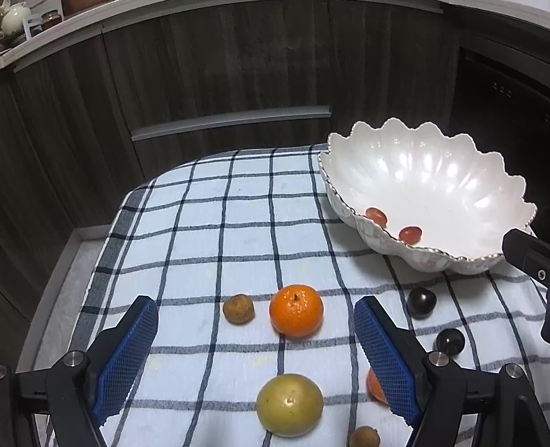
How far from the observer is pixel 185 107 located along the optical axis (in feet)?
2.429

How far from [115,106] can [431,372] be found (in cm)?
88.6

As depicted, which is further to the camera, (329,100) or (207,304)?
(329,100)

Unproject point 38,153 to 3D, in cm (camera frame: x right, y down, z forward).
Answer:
(-79.6, -24.0, 73.5)

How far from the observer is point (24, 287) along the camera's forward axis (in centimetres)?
64.1

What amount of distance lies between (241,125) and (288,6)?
361 millimetres

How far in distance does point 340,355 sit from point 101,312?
239 millimetres

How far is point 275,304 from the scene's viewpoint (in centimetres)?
23.7

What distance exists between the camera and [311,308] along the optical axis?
0.762 ft

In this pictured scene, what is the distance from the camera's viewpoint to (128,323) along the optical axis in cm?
8.5

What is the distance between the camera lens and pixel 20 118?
0.631 meters

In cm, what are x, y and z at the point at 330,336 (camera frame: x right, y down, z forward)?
(5.0, 10.0, 24.3)

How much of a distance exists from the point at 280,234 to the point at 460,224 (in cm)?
23.3

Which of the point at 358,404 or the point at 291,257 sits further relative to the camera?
the point at 291,257

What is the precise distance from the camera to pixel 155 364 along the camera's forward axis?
0.221 meters

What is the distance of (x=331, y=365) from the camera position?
0.728 feet

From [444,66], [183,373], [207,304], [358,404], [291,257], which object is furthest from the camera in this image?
[444,66]

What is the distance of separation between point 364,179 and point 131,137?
694 mm

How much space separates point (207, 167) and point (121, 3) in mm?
519

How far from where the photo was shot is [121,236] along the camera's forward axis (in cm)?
33.8

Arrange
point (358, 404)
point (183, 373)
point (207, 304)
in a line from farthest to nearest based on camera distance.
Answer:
point (207, 304) > point (183, 373) > point (358, 404)

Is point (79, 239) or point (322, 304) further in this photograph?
point (79, 239)

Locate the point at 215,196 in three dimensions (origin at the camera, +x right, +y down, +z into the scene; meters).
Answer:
(-0.082, -0.037, 0.398)
